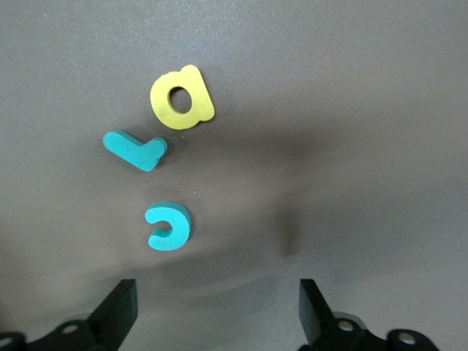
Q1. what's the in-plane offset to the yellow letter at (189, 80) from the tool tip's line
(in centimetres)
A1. left 1.0, then up 10.8

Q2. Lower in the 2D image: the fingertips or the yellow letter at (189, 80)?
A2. the fingertips

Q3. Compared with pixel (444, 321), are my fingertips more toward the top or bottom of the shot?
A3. top

